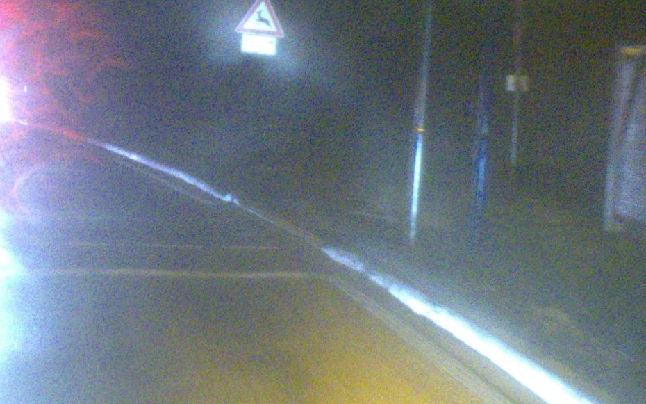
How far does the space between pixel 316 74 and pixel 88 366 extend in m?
28.5

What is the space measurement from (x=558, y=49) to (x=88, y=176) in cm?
1169

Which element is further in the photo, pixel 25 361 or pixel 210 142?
pixel 210 142

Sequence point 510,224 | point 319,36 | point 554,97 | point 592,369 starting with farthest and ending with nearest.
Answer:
point 319,36 > point 554,97 > point 510,224 > point 592,369

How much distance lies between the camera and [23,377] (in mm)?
12171

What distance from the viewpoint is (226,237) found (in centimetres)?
4095

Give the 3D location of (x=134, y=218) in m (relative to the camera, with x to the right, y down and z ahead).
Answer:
(-3.24, 0.28, 40.90)

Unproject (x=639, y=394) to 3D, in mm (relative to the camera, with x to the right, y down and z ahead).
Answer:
(1449, 874, 10984)

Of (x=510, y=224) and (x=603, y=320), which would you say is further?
(x=510, y=224)

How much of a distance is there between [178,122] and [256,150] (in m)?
1.42

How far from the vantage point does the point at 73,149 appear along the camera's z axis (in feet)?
134

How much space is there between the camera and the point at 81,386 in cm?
1188

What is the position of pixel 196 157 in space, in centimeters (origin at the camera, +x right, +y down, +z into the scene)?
(-217, -76, 4087)

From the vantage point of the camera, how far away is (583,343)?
13.9m

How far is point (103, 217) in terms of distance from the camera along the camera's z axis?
4089 cm

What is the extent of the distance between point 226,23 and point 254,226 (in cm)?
350

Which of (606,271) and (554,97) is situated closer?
(606,271)

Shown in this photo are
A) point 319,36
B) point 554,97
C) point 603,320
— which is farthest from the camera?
point 319,36

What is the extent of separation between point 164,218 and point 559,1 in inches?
488

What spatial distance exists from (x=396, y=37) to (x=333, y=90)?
1.41 m

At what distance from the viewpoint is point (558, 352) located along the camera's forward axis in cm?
1302

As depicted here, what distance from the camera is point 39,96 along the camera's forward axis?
61148 millimetres

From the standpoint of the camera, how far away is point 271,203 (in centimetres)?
4096
